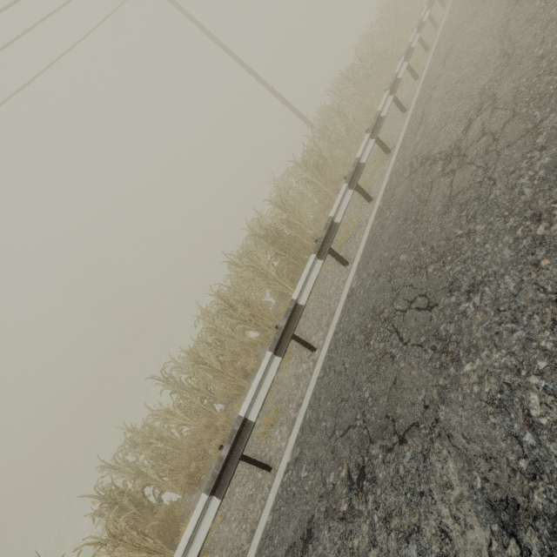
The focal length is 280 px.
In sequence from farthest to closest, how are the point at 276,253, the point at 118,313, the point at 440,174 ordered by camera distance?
the point at 118,313, the point at 276,253, the point at 440,174

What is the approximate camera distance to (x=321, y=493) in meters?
3.16

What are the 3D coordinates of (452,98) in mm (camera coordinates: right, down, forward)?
(3811, -3945, 6113)

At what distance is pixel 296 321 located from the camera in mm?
4781

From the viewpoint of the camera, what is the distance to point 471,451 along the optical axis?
224 centimetres

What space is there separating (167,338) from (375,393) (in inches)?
1054

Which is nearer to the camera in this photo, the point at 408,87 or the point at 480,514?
the point at 480,514

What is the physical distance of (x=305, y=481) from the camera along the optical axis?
345cm

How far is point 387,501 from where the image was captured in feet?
8.32

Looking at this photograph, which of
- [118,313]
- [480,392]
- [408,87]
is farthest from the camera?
[118,313]

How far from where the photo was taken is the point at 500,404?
2262mm

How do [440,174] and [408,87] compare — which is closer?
[440,174]

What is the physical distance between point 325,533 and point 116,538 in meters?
3.99

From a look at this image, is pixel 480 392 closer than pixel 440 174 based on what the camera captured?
Yes

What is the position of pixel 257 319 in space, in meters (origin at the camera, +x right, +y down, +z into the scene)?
(-0.52, 1.02, 6.85)

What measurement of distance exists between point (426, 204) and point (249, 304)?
13.7 ft

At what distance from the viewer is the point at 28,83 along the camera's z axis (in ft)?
35.2

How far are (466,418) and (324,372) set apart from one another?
7.18 feet

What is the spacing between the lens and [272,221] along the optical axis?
12242 mm
